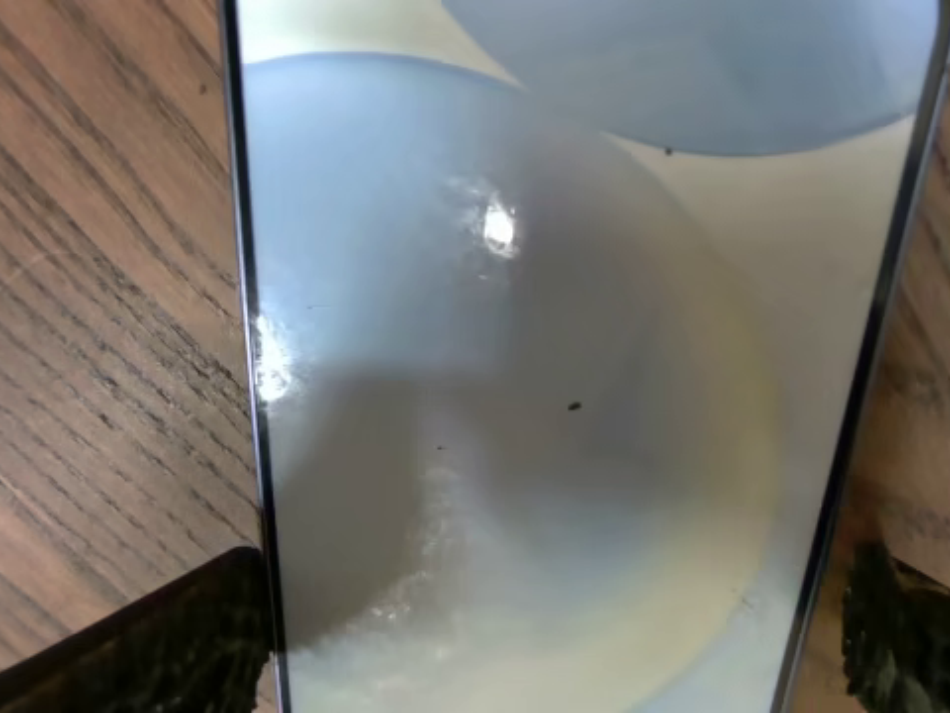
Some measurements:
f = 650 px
The phone at <574, 191> lies at roughly 79 millimetres from the camera.
To face the phone at <574, 191> head-on, the arm should shift in its camera frame up.
